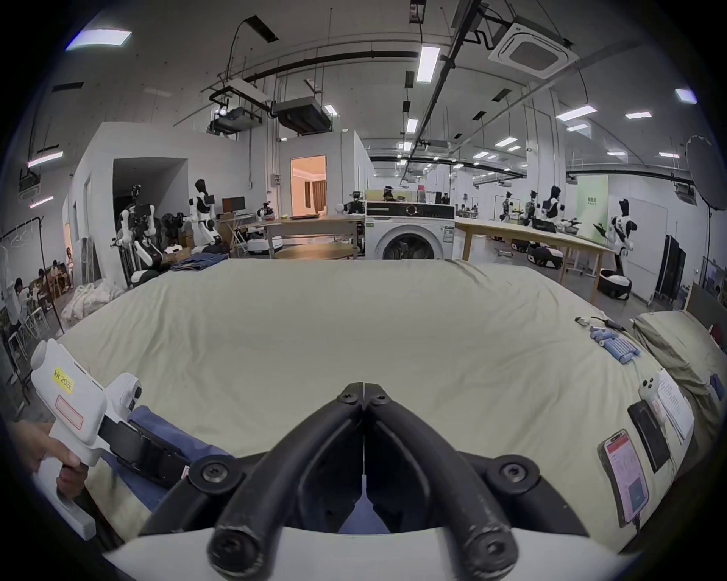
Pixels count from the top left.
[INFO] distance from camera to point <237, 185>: 15.8 ft
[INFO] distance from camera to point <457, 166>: 21.3 ft
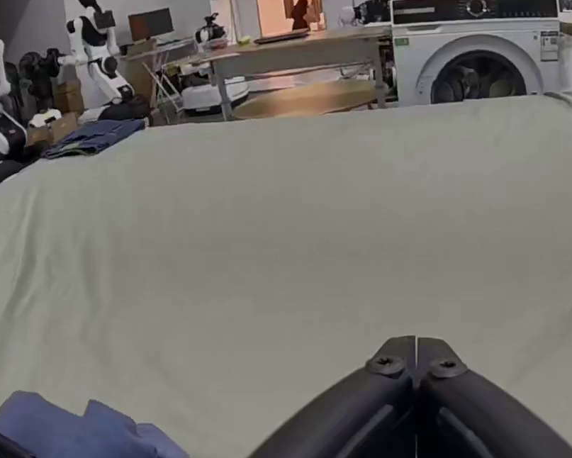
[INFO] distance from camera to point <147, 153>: 3.2 ft
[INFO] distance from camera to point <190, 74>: 12.9 ft
